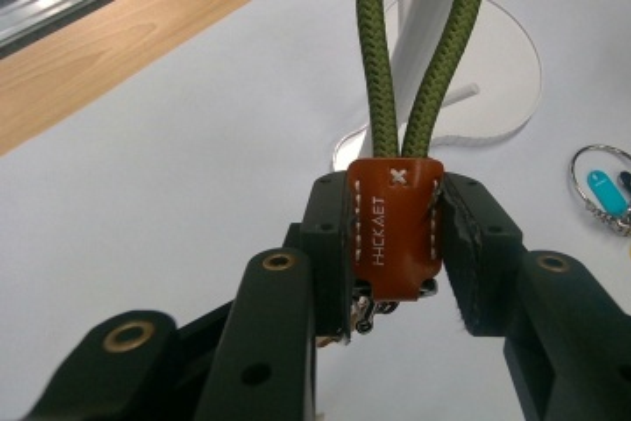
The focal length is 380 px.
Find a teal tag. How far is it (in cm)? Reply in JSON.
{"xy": [602, 186], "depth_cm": 35.3}
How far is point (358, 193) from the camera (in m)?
0.101
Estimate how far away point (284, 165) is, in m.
0.306
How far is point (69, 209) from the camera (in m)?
0.268
